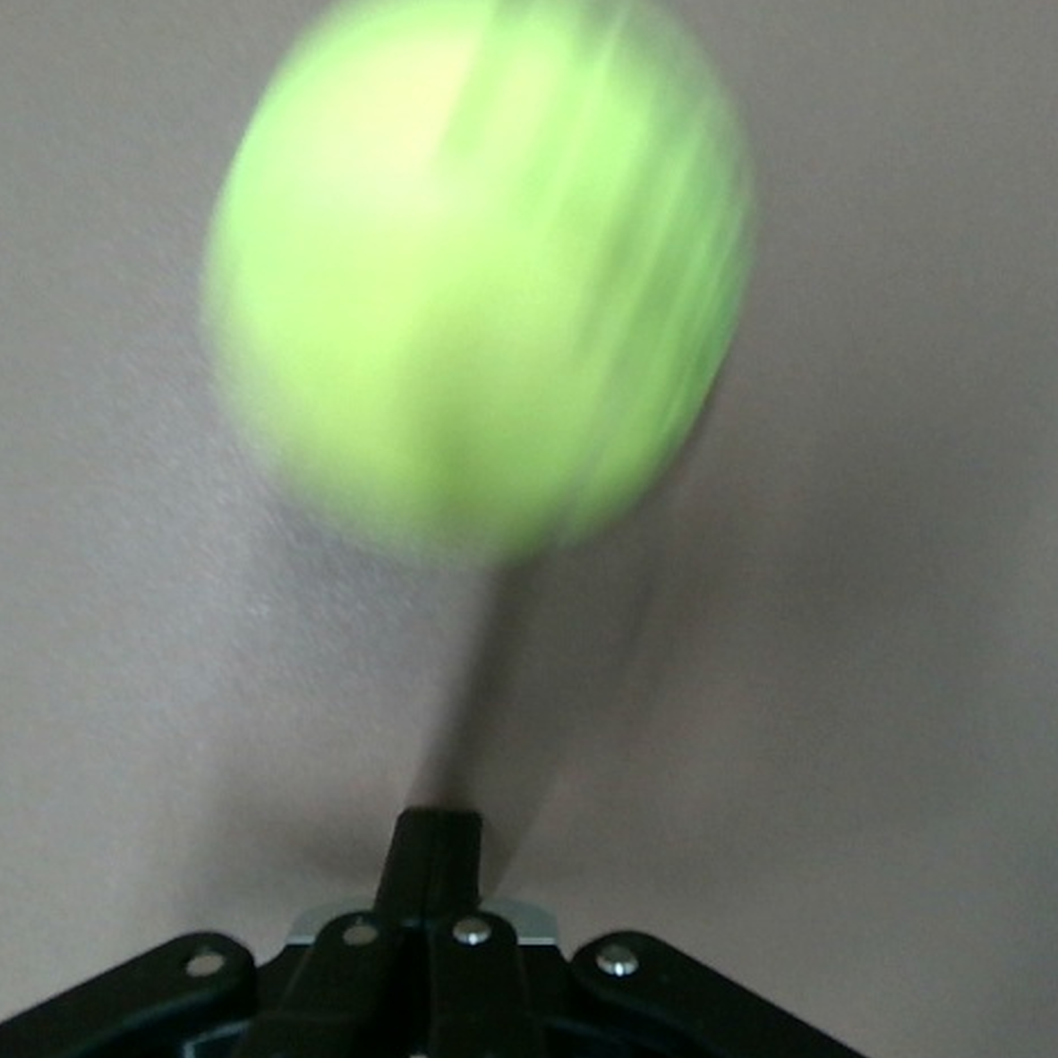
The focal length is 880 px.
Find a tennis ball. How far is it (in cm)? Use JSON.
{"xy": [476, 261], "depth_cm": 12.2}
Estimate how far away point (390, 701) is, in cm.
14.3
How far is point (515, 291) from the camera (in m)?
0.123
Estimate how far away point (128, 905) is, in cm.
14.5
